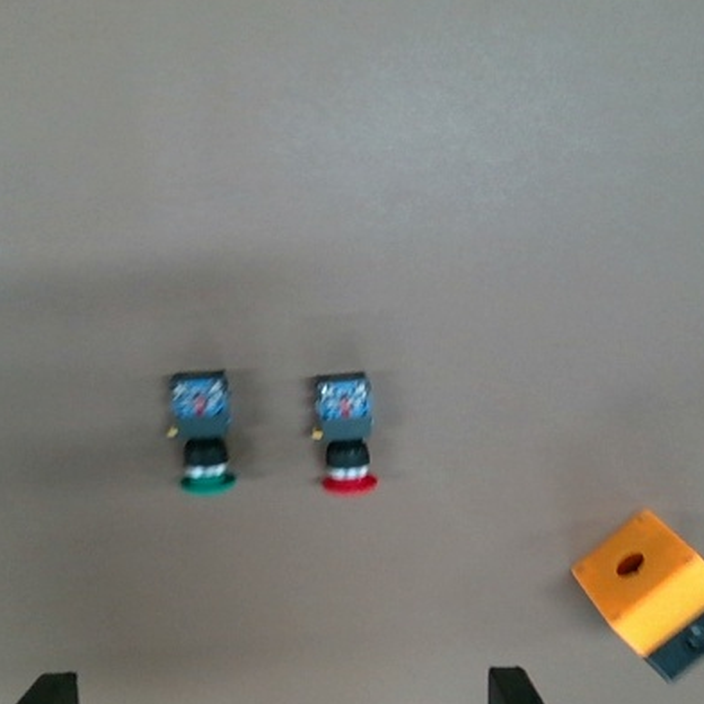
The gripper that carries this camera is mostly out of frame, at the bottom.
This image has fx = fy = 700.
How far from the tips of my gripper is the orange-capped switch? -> 361 millimetres.
